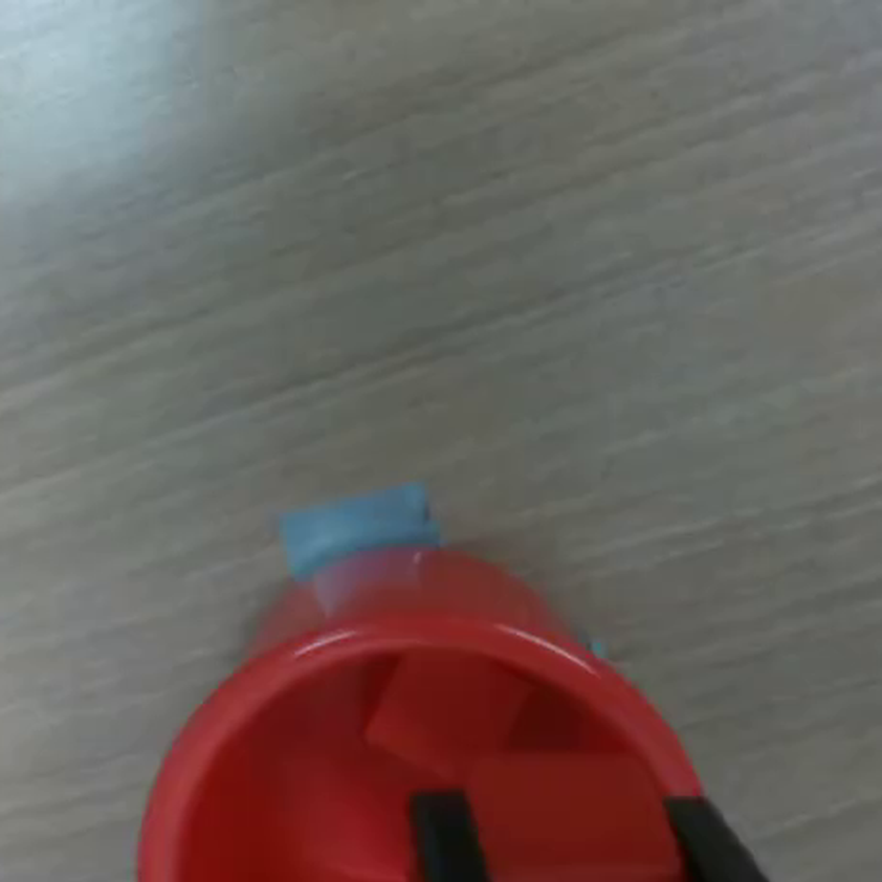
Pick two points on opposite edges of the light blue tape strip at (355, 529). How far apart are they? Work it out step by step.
True span ≈ 3.3 cm
Edges: (286, 548), (428, 511)
Apparent span = √((428 - 286)² + (548 - 511)²) = 147 px
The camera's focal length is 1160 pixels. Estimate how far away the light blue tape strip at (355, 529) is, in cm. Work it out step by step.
Depth = focal length · true span / apparent span = 1160 · 3.3 / 147 = 26.0 cm
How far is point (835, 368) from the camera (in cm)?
24.9
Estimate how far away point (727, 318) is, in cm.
24.8
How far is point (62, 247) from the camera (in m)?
0.250
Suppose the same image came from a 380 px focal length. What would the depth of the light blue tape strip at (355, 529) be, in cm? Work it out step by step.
Depth = focal length · true span / apparent span = 380 · 3.3 / 147 = 8.5 cm
